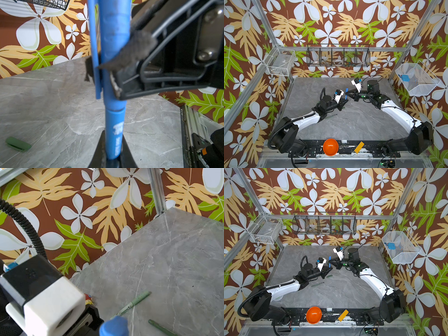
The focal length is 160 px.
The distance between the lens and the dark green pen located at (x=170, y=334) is 13.5 inches.
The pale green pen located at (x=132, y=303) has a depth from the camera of 17.7 inches.
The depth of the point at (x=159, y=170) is 28.2 inches.
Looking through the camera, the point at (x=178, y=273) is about 18.6 inches away.
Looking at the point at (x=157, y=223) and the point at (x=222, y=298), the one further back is the point at (x=157, y=223).
